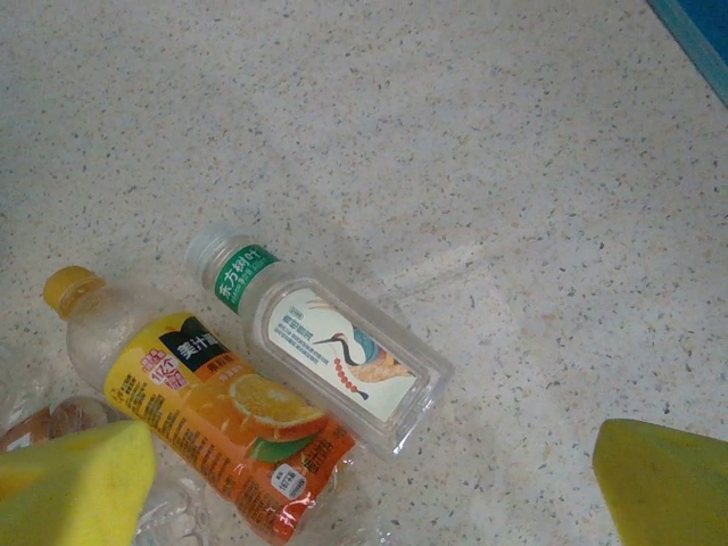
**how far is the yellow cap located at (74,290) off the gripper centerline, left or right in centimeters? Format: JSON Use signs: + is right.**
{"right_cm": -17.2}

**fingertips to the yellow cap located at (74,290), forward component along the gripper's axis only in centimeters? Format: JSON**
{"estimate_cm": 15.8}

